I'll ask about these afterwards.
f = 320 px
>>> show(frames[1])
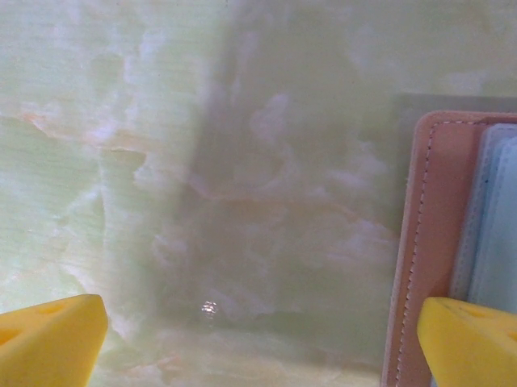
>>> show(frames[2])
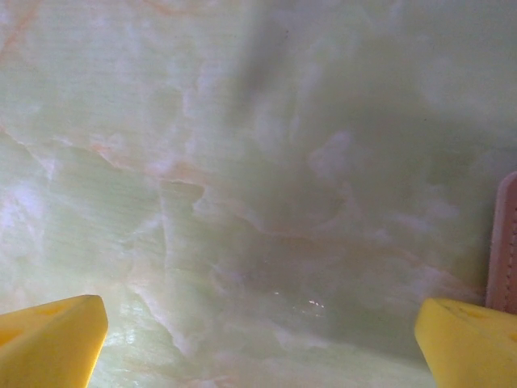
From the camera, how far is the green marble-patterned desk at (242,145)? Approximately 0.10 metres.
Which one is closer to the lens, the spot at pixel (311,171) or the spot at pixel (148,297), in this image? Should be the spot at pixel (311,171).
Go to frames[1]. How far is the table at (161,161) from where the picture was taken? I'd estimate 0.10 metres.
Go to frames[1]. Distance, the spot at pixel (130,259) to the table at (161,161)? Close to 0.03 metres.
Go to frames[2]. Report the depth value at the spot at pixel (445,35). Approximately 0.08 metres.
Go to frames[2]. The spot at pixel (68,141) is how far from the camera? 0.11 metres.
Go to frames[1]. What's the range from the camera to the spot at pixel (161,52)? That's 0.10 metres.
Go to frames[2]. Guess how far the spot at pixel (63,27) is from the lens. I'd say 0.11 metres.
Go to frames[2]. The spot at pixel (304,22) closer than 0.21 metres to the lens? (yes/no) yes
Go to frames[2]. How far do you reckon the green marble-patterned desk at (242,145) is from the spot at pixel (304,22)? 0.04 metres or so.
